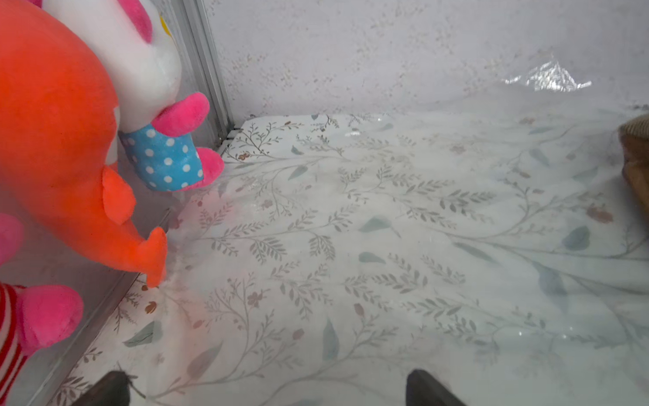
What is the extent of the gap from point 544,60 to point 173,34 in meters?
0.47

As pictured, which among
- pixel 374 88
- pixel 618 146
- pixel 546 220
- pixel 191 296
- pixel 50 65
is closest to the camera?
pixel 50 65

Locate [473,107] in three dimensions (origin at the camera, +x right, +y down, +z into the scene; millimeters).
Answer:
(182, -111, 413)

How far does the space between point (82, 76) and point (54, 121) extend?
29mm

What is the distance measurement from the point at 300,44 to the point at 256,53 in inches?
2.74

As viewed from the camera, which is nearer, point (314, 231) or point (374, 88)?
point (314, 231)

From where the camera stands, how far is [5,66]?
125mm

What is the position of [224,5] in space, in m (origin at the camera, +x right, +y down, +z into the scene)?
(-0.142, -0.258, 0.408)

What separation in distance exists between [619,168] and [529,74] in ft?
0.50

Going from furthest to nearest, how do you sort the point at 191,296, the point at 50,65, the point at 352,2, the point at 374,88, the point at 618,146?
the point at 374,88, the point at 352,2, the point at 618,146, the point at 191,296, the point at 50,65

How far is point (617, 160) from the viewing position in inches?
12.61

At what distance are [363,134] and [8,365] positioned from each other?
1.251ft

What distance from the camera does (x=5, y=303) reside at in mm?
136

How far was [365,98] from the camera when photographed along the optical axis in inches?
17.93

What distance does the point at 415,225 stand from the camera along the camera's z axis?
28.0 cm

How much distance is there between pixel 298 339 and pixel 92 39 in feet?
0.79

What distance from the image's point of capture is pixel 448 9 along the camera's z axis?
38.3 cm

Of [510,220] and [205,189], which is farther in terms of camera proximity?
[205,189]

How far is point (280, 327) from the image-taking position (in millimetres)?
215

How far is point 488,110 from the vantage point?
1.329 ft

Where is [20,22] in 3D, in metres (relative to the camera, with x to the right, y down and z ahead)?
(-0.158, -0.089, 0.133)

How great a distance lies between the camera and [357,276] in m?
0.24

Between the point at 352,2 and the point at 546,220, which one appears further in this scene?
the point at 352,2
